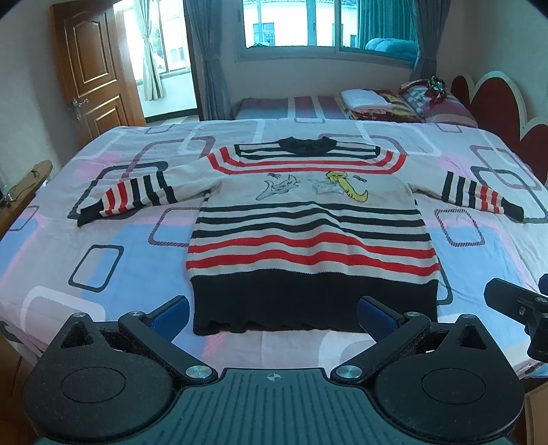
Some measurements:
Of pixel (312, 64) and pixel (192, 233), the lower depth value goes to pixel (192, 233).
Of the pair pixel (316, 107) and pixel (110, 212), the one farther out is pixel (316, 107).
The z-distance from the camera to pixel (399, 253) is 0.386 meters.
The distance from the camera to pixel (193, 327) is 0.313 meters.
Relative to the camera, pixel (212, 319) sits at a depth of 0.319 meters.
